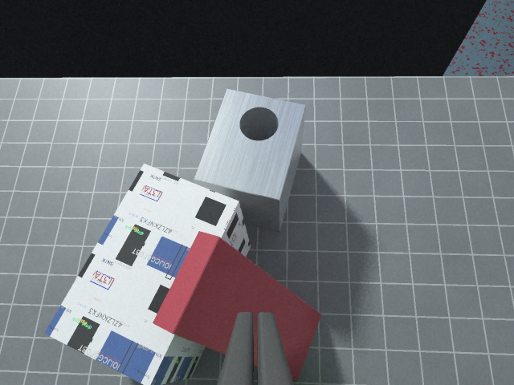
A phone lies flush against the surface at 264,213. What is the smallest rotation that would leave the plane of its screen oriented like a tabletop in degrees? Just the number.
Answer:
90
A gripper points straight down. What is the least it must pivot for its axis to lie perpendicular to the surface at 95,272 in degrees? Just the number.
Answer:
0
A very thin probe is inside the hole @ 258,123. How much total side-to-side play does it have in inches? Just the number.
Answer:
1
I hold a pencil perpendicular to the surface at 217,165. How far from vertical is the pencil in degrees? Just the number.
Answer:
0
